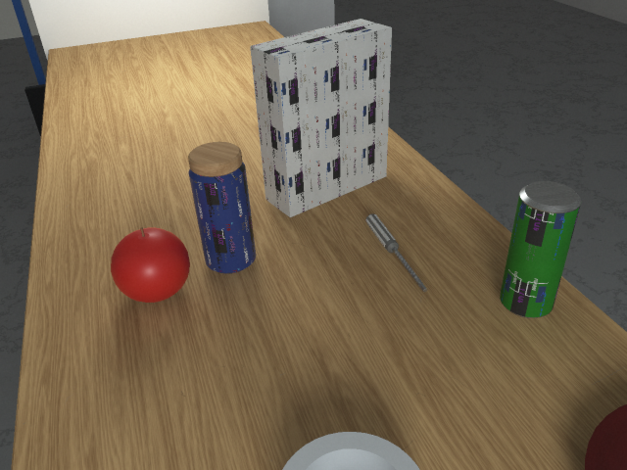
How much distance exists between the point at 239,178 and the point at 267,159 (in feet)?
0.490

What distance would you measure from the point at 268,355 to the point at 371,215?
247 millimetres

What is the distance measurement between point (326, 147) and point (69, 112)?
23.89 inches

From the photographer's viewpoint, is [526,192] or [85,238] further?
[85,238]

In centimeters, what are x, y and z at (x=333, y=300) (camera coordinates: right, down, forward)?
(2.2, 7.0, 61.4)

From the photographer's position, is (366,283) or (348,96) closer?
(366,283)

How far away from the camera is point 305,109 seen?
2.243ft

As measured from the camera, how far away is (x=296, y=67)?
0.649m

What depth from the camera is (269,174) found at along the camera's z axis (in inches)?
29.55

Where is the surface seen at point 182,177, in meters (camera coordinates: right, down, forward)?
(-0.195, -0.086, 0.852)

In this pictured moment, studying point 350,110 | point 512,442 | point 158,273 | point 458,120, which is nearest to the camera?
point 512,442

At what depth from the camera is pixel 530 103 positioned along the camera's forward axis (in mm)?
2813

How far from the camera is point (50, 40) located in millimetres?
1420

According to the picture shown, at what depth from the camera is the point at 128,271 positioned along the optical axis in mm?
576

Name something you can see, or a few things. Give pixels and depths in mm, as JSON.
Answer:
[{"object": "can", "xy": [539, 248], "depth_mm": 526}, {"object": "screwdriver", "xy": [390, 244], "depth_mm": 669}]

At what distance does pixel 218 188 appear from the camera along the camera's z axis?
587 mm

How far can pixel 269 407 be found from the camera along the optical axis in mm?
501

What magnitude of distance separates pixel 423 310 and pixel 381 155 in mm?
283
